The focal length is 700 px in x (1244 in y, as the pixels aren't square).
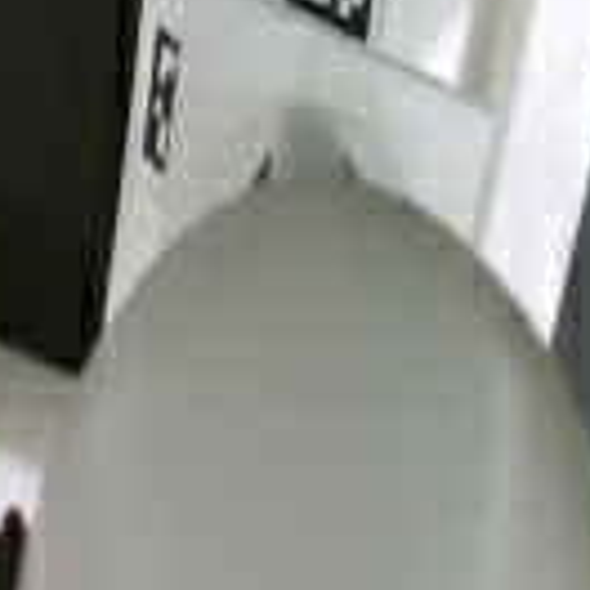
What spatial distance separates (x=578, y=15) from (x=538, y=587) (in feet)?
0.370

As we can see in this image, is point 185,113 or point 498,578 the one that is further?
point 185,113

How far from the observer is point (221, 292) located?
0.068 meters

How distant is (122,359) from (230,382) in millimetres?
11

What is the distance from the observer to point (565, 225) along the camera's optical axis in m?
0.165

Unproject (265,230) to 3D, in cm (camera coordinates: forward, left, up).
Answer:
(7.0, 0.3, 0.4)

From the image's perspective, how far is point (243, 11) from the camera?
0.123 metres

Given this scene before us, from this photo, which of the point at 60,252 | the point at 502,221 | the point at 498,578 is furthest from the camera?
the point at 60,252

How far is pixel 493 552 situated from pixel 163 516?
2.9 centimetres

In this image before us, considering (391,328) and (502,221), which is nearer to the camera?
(391,328)

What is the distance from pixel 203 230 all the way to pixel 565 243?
11.8 centimetres

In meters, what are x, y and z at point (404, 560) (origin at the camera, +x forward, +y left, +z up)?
(0.061, -0.009, -0.013)

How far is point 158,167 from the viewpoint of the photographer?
0.591 feet

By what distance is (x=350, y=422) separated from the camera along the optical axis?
0.064 metres

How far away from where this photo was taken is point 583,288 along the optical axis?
20.1 cm

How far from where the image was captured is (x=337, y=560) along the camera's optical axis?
6.1cm

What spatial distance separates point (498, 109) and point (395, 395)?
11.5 centimetres

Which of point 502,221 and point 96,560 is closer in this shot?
point 96,560

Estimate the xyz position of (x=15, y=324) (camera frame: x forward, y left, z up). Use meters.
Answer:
(0.201, 0.079, -0.004)

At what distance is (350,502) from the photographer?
62mm

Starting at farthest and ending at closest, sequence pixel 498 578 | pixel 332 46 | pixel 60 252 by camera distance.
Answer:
1. pixel 60 252
2. pixel 332 46
3. pixel 498 578

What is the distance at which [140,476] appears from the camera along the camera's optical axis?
6.4 centimetres

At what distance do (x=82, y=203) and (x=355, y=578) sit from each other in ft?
0.492
